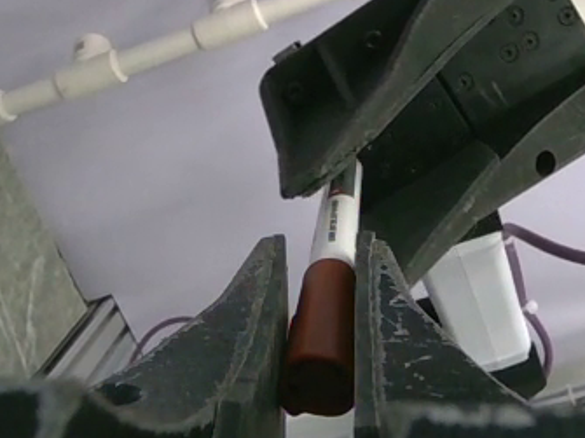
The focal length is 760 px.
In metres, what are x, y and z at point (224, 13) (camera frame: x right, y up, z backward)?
(-0.064, 0.197, -0.717)

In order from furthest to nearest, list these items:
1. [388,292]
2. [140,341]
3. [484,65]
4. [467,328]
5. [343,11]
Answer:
[140,341], [343,11], [467,328], [484,65], [388,292]

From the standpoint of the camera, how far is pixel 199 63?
0.845m

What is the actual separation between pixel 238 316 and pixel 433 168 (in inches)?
6.40

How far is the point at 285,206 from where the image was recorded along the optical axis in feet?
2.960

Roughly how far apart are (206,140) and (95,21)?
0.179 metres

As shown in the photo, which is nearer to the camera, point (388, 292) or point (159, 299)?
point (388, 292)

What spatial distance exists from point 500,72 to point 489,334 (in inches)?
11.58

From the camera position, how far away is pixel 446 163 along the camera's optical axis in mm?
239

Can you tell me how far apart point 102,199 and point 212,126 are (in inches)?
6.31

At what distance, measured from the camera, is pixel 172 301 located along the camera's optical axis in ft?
3.146

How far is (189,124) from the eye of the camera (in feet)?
2.859

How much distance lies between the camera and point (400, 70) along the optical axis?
20.2 cm

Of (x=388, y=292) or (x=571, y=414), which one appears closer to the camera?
(x=571, y=414)

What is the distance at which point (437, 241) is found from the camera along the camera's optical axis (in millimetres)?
205

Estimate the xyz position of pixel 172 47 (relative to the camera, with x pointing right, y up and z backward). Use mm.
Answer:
(-115, 166, -730)

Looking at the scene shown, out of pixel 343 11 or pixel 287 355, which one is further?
pixel 343 11

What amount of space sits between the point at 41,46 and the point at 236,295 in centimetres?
82.3

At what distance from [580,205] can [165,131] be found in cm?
51.0

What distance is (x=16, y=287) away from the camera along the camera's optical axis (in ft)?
2.612

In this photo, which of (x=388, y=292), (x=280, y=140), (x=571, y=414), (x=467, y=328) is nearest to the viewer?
(x=571, y=414)

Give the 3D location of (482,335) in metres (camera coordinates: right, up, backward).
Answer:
(0.129, -0.079, -0.506)

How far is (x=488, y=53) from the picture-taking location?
0.802 feet
